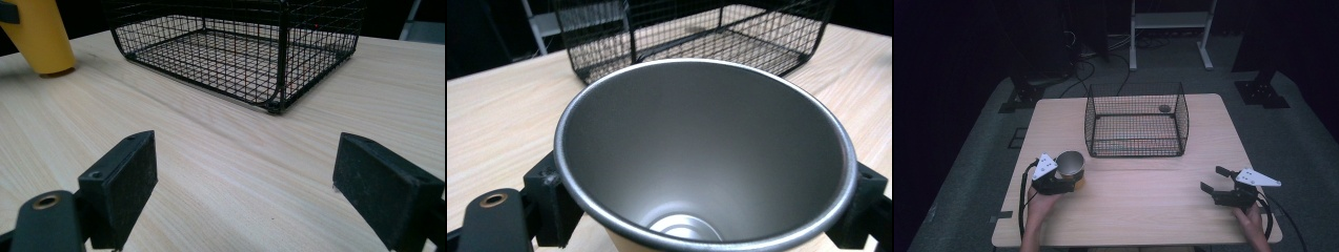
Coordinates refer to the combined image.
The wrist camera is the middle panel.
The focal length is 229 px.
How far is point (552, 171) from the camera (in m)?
0.066
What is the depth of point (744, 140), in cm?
10.4
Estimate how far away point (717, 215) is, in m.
0.122
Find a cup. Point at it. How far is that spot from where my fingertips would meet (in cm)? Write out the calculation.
Where the fingertips would meet: pixel (689, 141), depth: about 11.4 cm
Cup: pixel (704, 130), depth: about 11.4 cm
Ahead = object depth - fingertip depth = 11.4 - 11.4 = 0.0 cm
Right of the fingertips: about 0.8 cm
Down from the fingertips: about -0.5 cm
Straight-line distance = sqrt(ahead^2 + right^2 + down^2) = sqrt(0.0^2 + 0.8^2 + (-0.5)^2) = 0.9 cm
